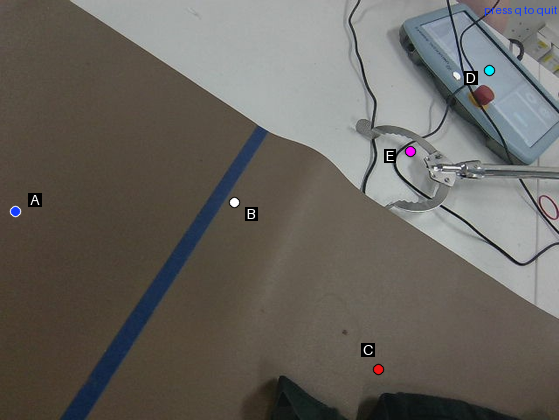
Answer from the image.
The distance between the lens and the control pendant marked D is 0.68 meters.
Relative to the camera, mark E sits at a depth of 0.56 meters.
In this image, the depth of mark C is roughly 0.27 meters.
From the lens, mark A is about 0.23 meters away.
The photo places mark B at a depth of 0.29 meters.
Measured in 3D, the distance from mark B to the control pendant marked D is 0.60 meters.
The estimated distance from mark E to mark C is 0.36 meters.
